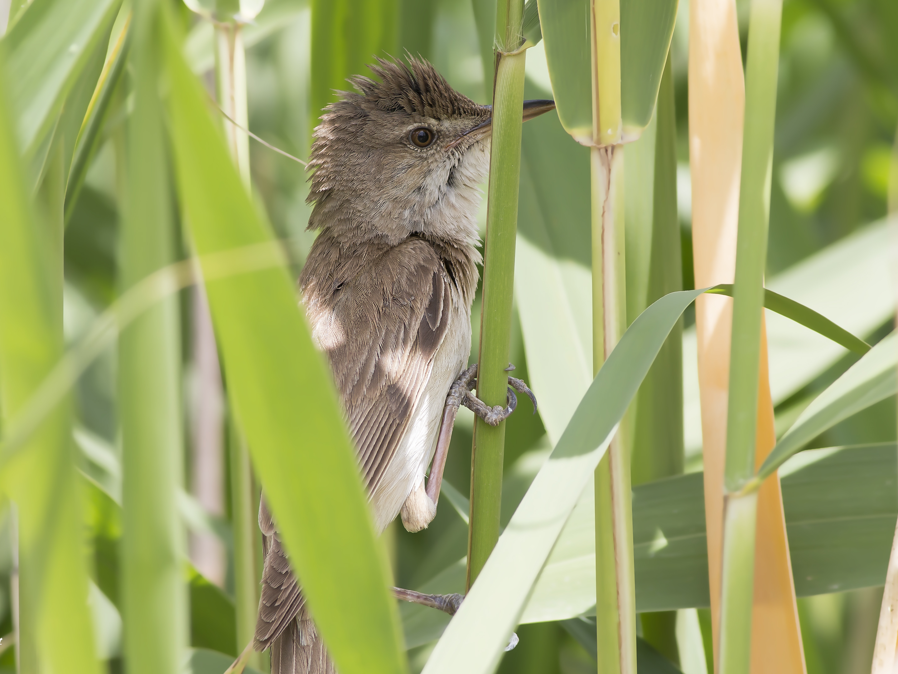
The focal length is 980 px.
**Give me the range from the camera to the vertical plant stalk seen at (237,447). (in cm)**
It's 19 centimeters away.

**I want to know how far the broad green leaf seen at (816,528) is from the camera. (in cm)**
Around 17 centimeters.

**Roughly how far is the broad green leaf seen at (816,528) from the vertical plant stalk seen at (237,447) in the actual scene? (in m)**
The distance is about 0.11 meters.

